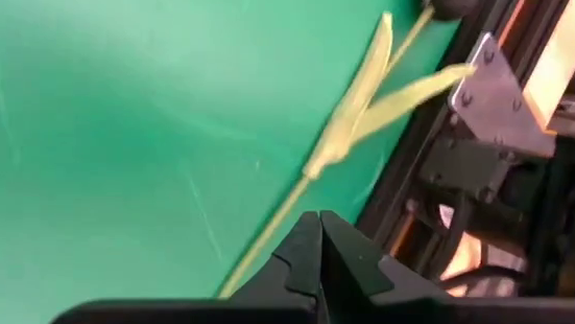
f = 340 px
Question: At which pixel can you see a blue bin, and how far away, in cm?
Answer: I can't tell, because I don't see any blue bin.

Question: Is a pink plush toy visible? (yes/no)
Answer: No

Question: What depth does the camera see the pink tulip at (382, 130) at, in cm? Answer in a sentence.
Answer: I don't see a pink tulip.

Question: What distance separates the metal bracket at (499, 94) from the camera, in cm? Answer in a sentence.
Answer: The depth is 22.9 cm.

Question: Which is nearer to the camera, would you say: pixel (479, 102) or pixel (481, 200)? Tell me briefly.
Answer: Going with pixel (481, 200).

